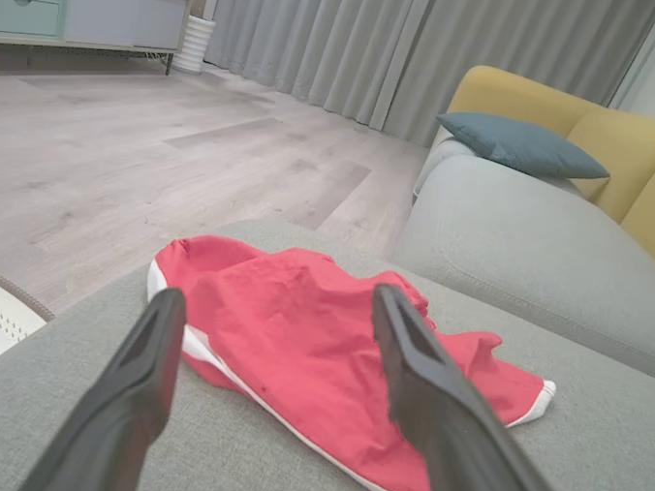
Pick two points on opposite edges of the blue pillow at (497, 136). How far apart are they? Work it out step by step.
True span ≈ 65.3 cm
Endpoints: (438, 115), (607, 177)
Span in pixels = sqrt((607 - 438)^2 + (177 - 115)^2) = 180 px
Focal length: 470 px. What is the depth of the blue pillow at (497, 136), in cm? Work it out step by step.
Depth = focal length * true span / span in pixels = 470 * 65.3 / 180 = 170.5 cm
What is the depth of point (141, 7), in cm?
254.0
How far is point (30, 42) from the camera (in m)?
2.008
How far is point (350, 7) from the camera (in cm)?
355.7
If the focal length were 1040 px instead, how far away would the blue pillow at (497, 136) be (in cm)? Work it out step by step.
Depth = focal length * true span / span in pixels = 1040 * 65.3 / 180 = 377.3 cm
